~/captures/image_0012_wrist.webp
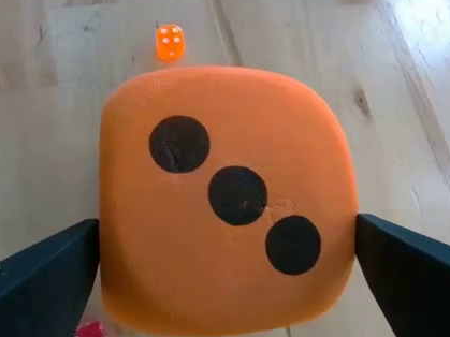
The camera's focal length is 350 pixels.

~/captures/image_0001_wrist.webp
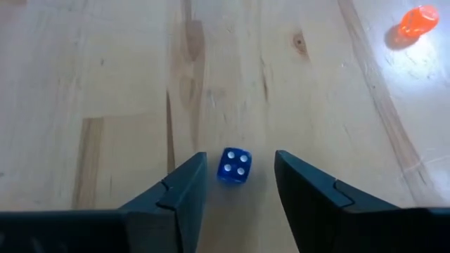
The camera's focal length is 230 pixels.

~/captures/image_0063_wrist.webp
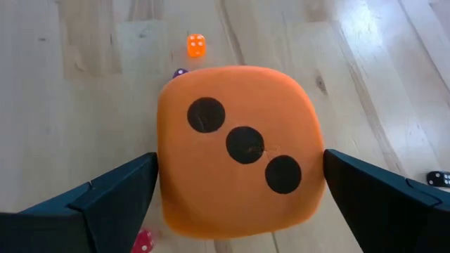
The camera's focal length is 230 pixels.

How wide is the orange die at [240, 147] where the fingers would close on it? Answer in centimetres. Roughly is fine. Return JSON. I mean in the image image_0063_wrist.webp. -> {"value_cm": 8}
